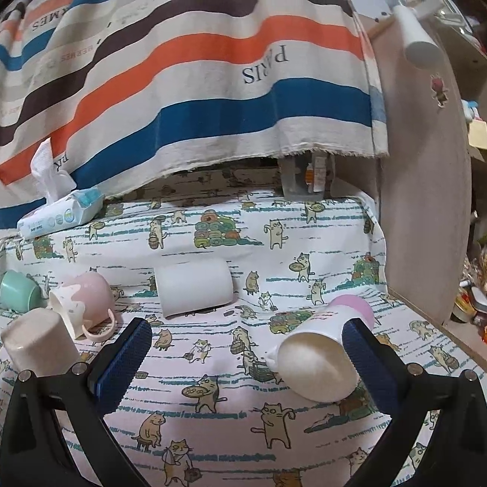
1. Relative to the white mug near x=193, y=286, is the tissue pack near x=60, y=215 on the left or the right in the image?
left
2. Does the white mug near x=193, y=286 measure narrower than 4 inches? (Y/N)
Y
